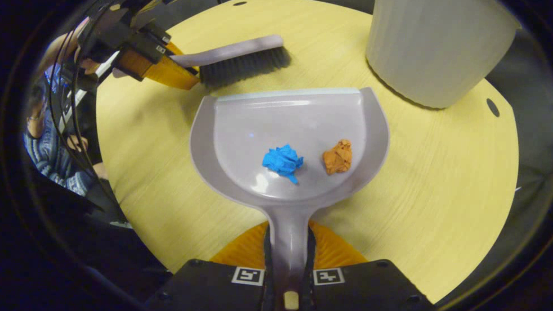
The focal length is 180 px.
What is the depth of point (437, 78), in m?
0.15
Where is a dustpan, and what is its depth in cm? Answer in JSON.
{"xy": [290, 131], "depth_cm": 18.7}
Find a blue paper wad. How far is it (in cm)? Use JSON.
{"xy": [283, 160], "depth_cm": 16.2}
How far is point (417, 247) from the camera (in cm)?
12.1
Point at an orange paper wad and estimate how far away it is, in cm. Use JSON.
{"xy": [338, 156], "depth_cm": 16.5}
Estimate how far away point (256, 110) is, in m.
0.20
